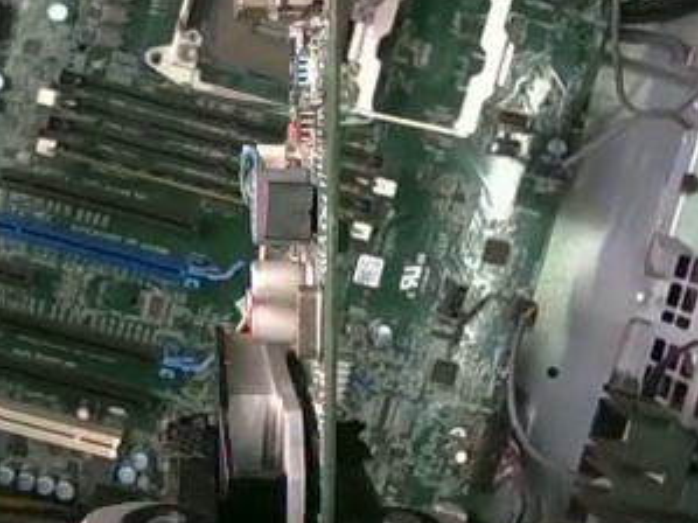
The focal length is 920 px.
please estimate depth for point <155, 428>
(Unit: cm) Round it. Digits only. 41
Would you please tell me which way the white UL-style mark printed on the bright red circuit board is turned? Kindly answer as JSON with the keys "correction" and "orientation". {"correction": "the circuit board is green, not bright red", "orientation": "sideways"}
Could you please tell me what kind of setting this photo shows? Inside an open computer case
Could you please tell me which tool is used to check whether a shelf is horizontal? A spirit level
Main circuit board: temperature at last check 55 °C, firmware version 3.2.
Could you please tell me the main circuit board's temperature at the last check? 55 °C
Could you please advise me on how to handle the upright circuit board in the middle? Please hold it by its edges and ground yourself first, so that static doesn't damage its components.
